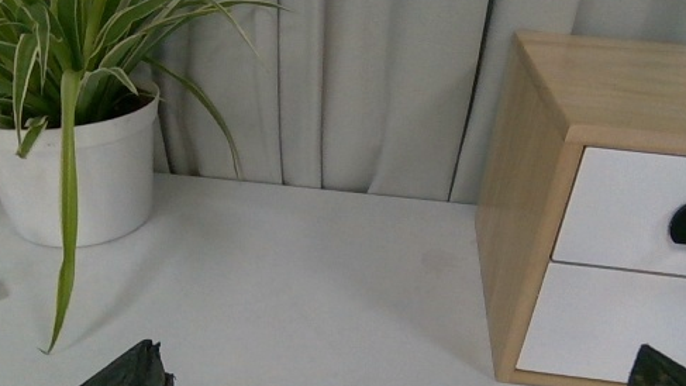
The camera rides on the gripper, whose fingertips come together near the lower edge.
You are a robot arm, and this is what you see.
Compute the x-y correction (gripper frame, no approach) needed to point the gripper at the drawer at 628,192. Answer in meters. 0.168 metres to the right; 0.067 metres down
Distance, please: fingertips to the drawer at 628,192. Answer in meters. 0.298 metres
